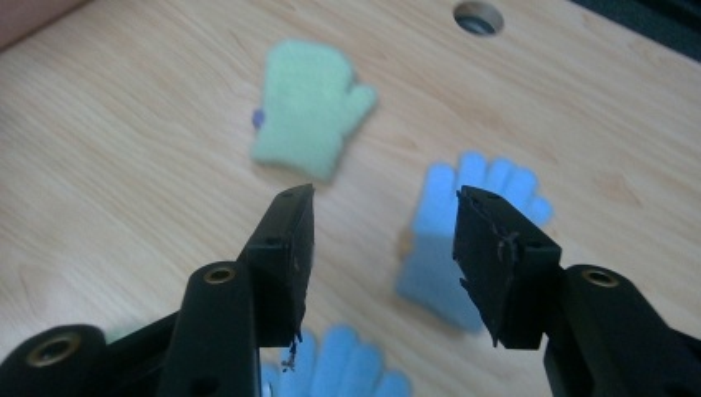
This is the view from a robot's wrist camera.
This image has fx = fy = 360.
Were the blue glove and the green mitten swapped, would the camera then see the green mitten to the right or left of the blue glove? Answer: Right
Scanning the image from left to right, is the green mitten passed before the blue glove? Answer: Yes
